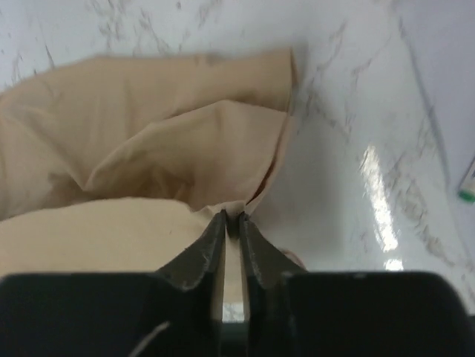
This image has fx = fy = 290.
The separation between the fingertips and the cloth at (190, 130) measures 11.3cm.
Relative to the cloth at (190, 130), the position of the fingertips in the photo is lower.
